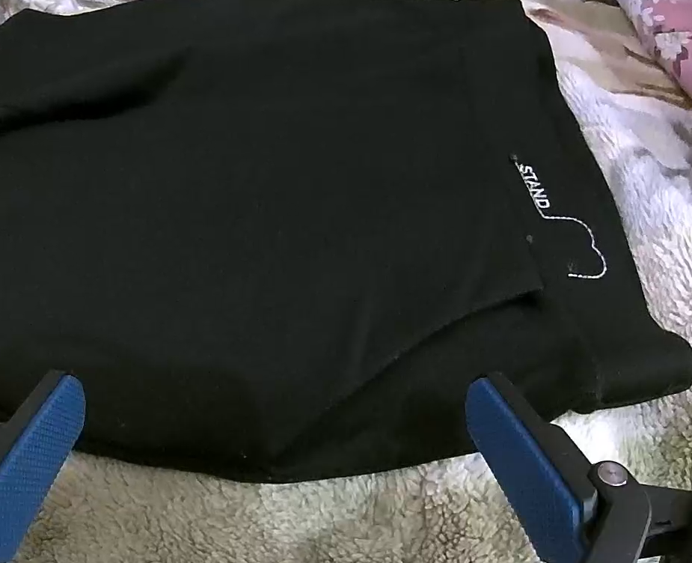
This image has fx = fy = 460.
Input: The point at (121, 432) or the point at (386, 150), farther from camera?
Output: the point at (386, 150)
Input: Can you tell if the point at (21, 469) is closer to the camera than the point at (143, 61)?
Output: yes
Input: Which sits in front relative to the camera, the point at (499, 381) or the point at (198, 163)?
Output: the point at (499, 381)
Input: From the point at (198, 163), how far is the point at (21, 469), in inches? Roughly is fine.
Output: 7 inches
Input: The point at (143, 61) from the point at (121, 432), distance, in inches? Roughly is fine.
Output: 9 inches
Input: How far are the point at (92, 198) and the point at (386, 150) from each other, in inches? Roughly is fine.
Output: 6 inches
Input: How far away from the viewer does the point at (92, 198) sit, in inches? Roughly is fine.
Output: 8 inches
